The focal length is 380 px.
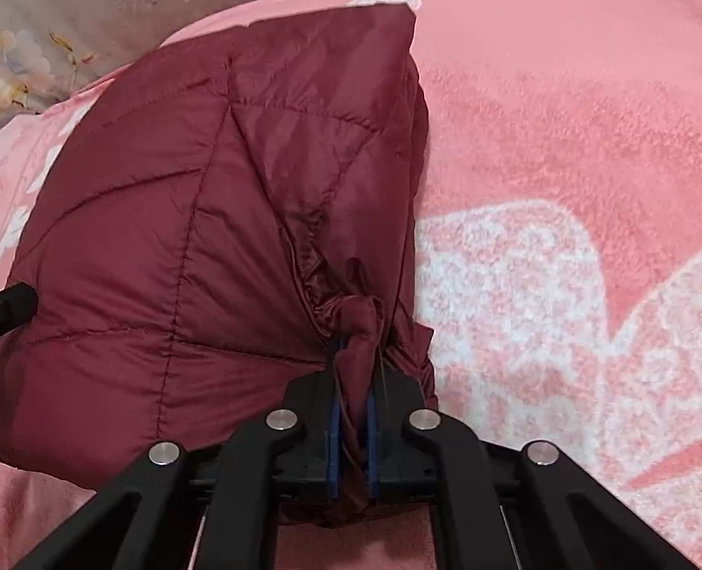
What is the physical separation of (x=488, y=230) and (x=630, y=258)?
0.072 metres

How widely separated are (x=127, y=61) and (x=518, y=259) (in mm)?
800

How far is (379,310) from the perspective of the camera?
11.8 cm

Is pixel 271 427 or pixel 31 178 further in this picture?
pixel 31 178

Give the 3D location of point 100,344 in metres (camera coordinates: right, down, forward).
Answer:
(-0.089, 0.024, 0.114)

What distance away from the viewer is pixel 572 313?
0.139 metres

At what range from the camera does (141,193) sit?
12.8 centimetres

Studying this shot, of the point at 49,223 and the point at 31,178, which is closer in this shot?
the point at 49,223

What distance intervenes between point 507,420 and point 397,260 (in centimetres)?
7.3

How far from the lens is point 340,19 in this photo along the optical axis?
0.153 m

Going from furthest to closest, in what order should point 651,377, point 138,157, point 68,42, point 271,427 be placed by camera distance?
point 68,42 → point 138,157 → point 651,377 → point 271,427

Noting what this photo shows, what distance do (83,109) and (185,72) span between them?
0.640m

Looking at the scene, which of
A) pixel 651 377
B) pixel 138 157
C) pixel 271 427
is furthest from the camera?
pixel 138 157

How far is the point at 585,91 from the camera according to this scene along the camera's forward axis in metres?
0.204

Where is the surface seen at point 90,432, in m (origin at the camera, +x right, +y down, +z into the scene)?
(-0.092, 0.055, 0.106)

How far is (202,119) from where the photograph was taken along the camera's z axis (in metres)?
0.137

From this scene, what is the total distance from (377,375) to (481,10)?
0.400 meters

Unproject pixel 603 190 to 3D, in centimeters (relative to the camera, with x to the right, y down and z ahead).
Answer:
(13.0, -4.5, 16.1)

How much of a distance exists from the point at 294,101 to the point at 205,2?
627mm

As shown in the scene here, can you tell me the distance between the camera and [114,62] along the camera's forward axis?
0.565 m

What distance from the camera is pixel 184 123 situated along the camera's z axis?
138 mm

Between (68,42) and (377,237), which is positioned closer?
(377,237)

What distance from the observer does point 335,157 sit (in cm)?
12.5
